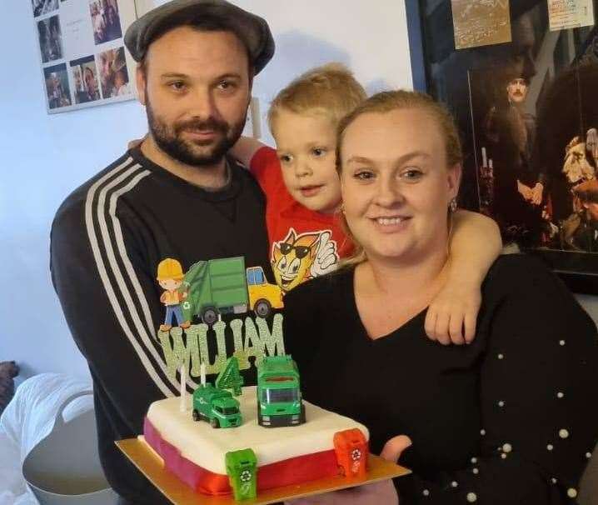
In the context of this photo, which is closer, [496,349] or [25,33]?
[496,349]

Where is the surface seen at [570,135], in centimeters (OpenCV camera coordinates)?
(38, -16, 115)

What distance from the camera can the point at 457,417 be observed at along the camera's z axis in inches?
37.7

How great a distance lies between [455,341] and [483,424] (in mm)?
104

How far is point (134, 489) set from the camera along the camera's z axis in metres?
1.18

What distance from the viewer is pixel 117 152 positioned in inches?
77.7

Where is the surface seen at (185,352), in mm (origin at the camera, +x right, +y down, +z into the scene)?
(-140, 124, 1015)

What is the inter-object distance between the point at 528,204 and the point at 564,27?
0.84 ft

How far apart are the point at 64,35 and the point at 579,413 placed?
1.58 m

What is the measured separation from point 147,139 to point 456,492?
0.66 m

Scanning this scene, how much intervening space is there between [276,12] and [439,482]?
3.03 ft

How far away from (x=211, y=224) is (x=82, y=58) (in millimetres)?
1004

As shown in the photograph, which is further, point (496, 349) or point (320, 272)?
point (320, 272)

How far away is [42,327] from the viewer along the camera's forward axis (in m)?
2.44

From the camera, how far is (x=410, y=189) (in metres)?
0.97

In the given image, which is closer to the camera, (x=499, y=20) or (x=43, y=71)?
(x=499, y=20)

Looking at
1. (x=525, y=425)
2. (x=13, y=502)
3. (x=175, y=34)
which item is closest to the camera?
(x=525, y=425)

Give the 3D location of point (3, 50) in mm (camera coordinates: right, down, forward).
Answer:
(-844, -577, 2352)

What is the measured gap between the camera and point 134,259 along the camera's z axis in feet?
3.66

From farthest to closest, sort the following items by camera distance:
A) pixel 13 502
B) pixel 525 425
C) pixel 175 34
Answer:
pixel 13 502, pixel 175 34, pixel 525 425

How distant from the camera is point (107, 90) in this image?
1938 mm

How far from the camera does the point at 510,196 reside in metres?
1.25

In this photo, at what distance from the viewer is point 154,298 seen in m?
1.11
